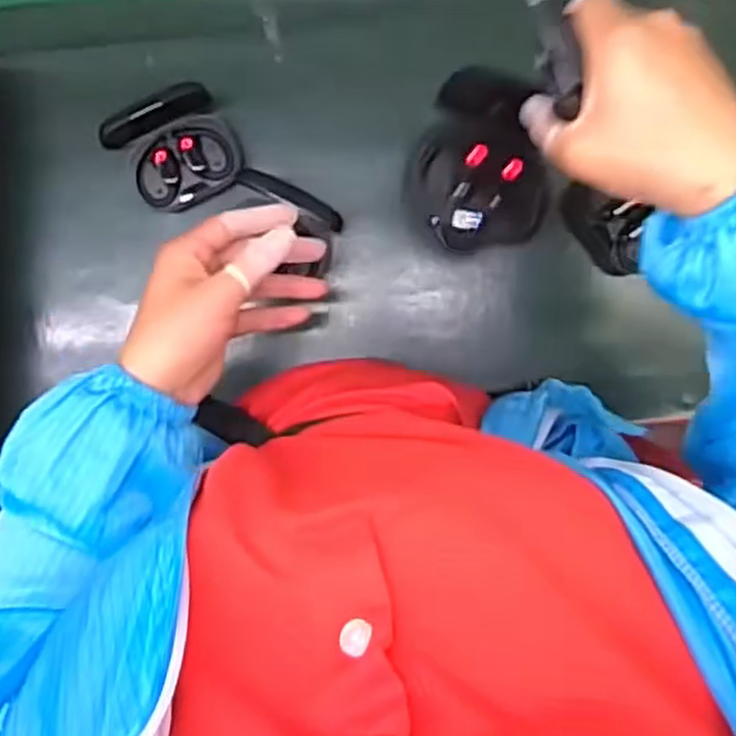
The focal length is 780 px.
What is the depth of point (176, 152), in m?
0.568
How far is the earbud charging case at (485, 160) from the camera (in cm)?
44.9
